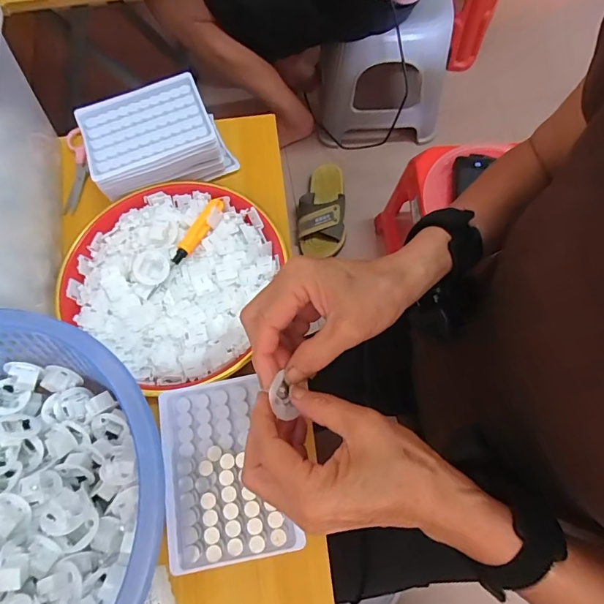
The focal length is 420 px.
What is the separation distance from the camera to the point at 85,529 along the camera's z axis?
0.320 meters

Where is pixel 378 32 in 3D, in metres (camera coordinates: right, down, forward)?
(0.152, -0.535, 0.830)

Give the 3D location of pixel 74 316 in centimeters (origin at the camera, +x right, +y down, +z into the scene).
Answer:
(-21.5, 1.3, 39.4)

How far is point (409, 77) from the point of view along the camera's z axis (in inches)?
36.38

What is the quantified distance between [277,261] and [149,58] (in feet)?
3.492

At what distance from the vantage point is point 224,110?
3.780ft

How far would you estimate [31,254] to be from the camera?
0.410 m

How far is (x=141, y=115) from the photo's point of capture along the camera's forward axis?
0.444m

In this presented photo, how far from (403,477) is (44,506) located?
0.278m

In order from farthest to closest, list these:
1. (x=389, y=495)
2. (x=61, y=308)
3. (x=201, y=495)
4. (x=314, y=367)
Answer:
(x=61, y=308)
(x=201, y=495)
(x=314, y=367)
(x=389, y=495)

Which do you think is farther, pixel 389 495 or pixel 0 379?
pixel 0 379

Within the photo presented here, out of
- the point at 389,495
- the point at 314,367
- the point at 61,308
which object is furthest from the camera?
the point at 61,308

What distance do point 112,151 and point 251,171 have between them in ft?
0.594

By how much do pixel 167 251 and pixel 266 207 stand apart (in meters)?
0.201

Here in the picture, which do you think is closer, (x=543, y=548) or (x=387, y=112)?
(x=543, y=548)

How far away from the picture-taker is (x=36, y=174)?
455mm

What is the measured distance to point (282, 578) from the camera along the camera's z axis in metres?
0.339

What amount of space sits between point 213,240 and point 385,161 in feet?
2.617

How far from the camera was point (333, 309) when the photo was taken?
0.840 ft

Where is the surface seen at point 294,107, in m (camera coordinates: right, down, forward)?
(-0.019, -0.482, 1.037)

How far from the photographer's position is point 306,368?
26.8 cm

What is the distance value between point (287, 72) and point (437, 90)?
0.370m

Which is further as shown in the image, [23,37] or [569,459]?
[23,37]
